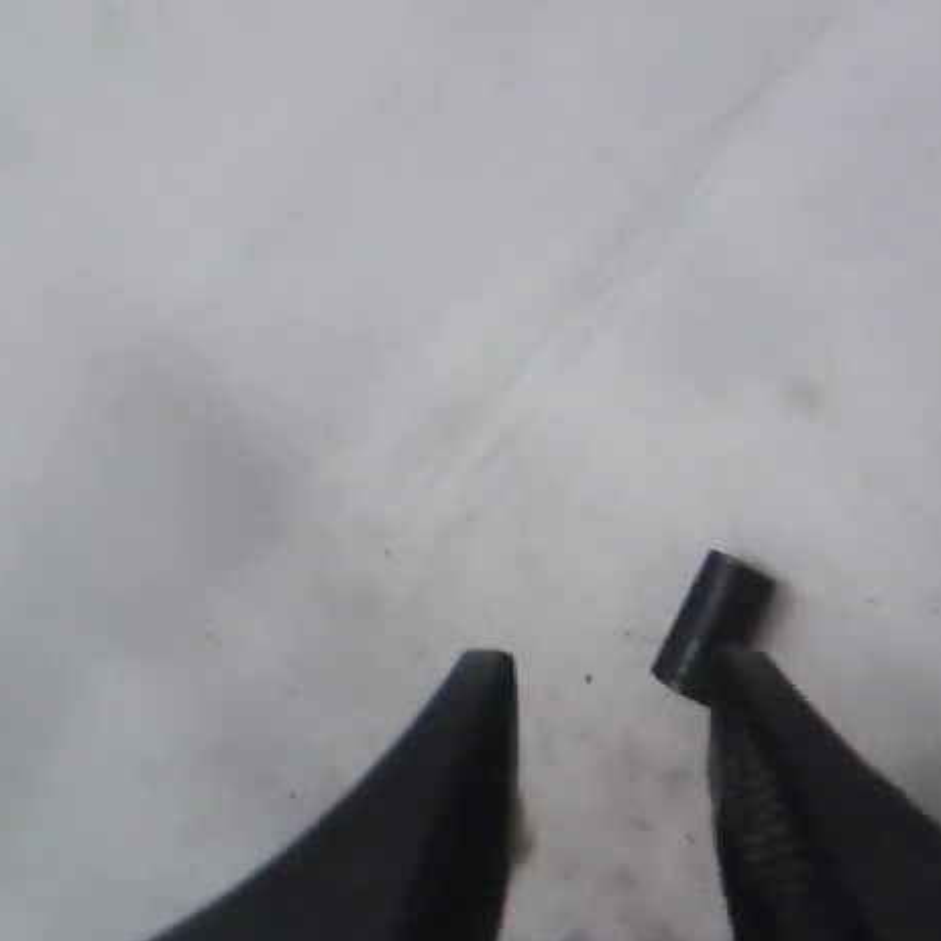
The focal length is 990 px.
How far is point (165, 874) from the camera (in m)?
0.281
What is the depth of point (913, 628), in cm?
23.2
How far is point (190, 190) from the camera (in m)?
0.325
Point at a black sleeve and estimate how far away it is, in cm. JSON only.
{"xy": [713, 620], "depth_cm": 23.0}
